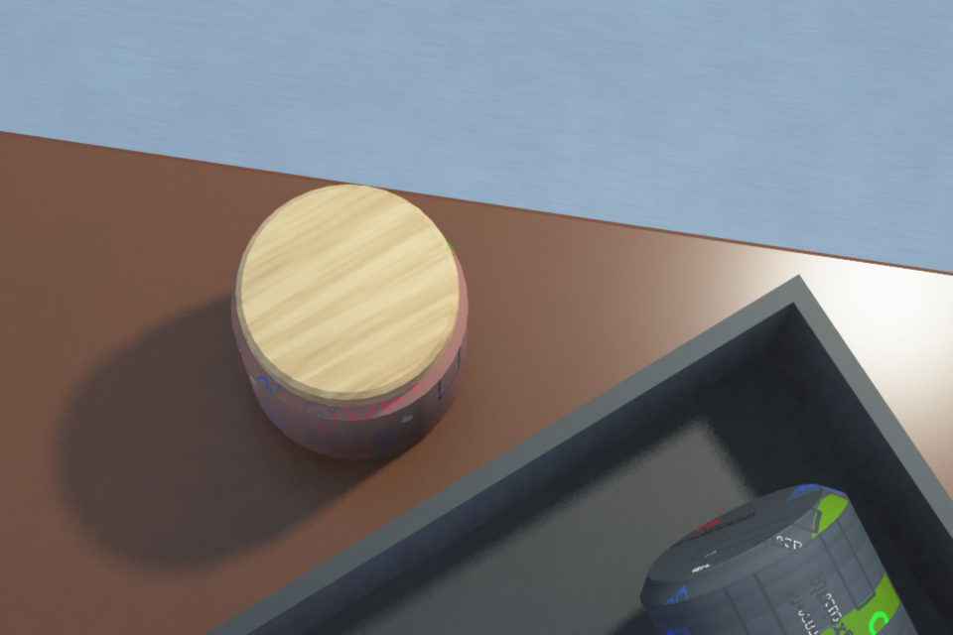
Query: I need the width of the jar near 351,320. Give it in centimeters.
Result: 7.9 centimeters
